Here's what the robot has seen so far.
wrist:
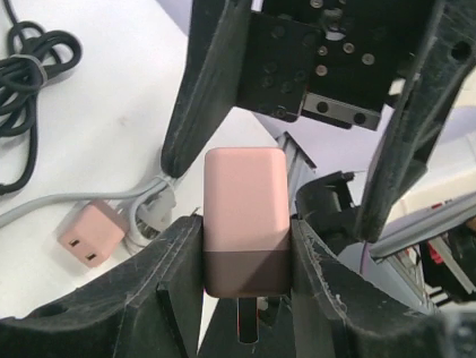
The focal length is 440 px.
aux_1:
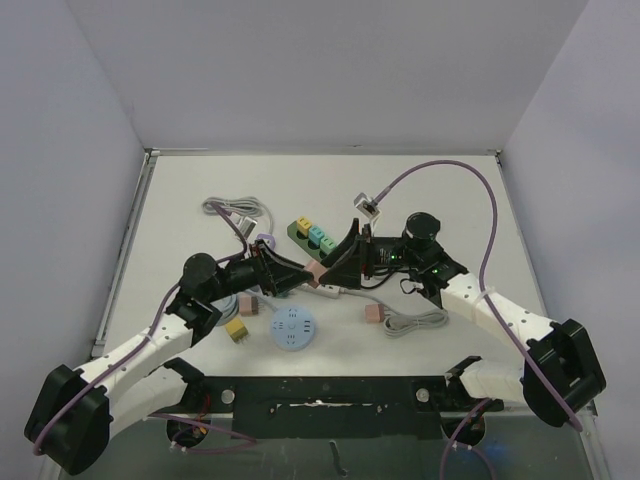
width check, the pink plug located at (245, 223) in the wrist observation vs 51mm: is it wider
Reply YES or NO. NO
